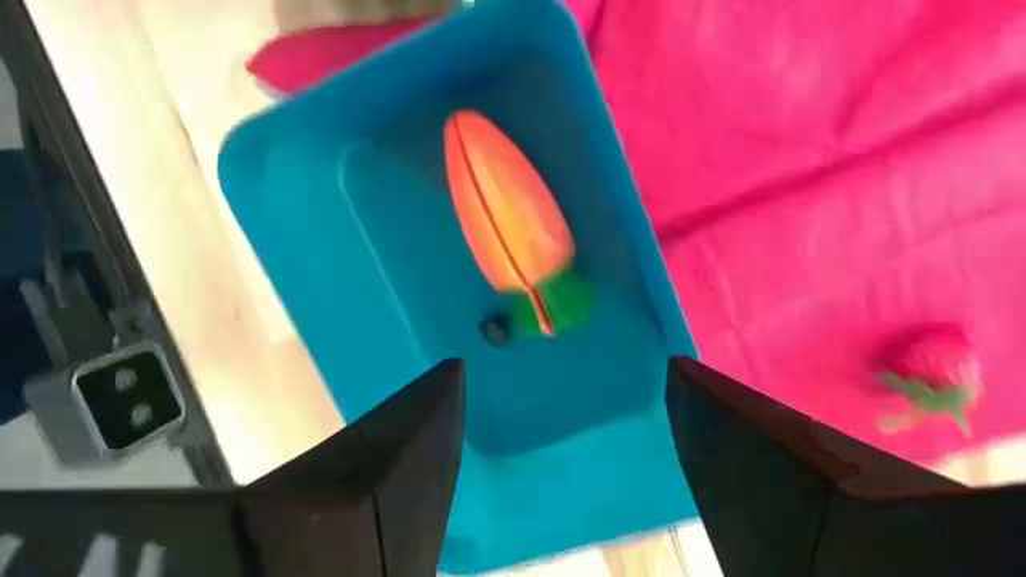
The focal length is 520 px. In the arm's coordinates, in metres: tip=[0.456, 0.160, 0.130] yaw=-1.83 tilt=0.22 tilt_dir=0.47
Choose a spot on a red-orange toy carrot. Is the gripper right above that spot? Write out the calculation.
Red-orange toy carrot: pixel (507, 220)
Where the gripper would land: (586, 283)
Gap right in the image ≈ -0.030 m
Gap up in the image ≈ 0.026 m
Image right, in the arm's axes = (cos(yaw), sin(yaw)) = (cos(-1.83), sin(-1.83)) = (-0.256, -0.967)
Image up, in the arm's axes = (-sin(yaw), cos(yaw)) = (0.967, -0.256)
Move = gap right · image right + gap up · image up = -0.030 · (-0.256, -0.967) + 0.026 · (0.967, -0.256) = (0.033, 0.022) m
New position = tip + move = (0.456, 0.160) + (0.033, 0.022) = (0.489, 0.182) m
Length of the move = √(0.033² + 0.022²) = 0.040 m
Lined up (within 0.02 m)? 0.040 ≥ 0.02, so no
